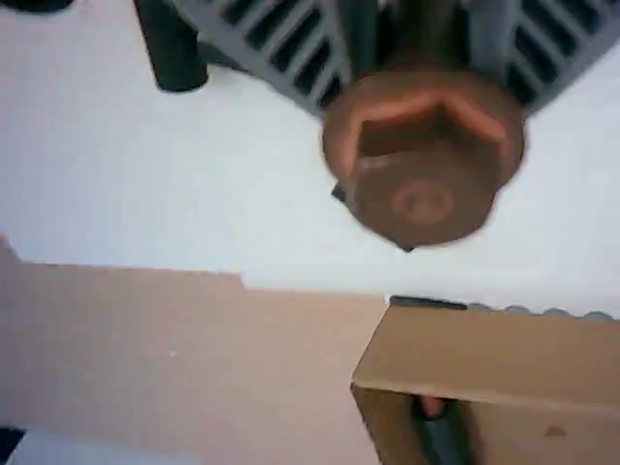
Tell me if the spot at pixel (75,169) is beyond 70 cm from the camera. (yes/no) No
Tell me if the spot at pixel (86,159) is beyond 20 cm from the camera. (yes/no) Yes
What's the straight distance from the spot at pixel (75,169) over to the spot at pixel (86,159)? 0.9 cm
